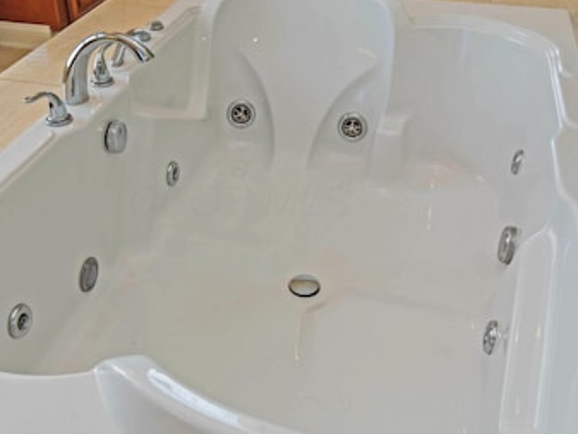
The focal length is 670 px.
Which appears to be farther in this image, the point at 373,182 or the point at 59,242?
the point at 373,182

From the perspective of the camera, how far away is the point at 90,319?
1541mm

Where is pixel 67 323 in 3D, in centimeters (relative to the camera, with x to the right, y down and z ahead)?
(-50, 24, 150)

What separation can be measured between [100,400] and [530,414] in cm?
71

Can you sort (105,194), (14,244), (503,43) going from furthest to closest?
(503,43), (105,194), (14,244)

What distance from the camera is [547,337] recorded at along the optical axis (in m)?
1.16

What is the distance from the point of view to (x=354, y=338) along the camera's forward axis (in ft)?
5.18

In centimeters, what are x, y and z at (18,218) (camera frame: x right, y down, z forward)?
(-53, 0, 127)

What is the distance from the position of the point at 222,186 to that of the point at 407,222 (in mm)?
556

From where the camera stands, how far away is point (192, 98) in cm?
203

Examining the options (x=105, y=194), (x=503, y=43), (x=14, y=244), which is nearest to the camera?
(x=14, y=244)

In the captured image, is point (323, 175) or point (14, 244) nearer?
point (14, 244)

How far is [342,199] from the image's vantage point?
6.60ft

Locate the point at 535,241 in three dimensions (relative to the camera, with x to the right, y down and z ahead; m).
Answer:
(0.50, 0.05, 1.42)

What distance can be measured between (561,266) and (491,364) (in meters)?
0.33

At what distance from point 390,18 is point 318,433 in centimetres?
121

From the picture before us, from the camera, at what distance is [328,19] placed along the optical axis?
2070mm

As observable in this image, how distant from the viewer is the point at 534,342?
1.24 metres

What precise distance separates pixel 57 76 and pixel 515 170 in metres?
1.26

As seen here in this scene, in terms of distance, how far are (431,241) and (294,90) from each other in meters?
0.65

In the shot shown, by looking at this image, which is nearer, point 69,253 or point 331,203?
point 69,253

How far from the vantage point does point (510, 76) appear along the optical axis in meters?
1.93

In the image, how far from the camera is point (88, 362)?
1.45 m
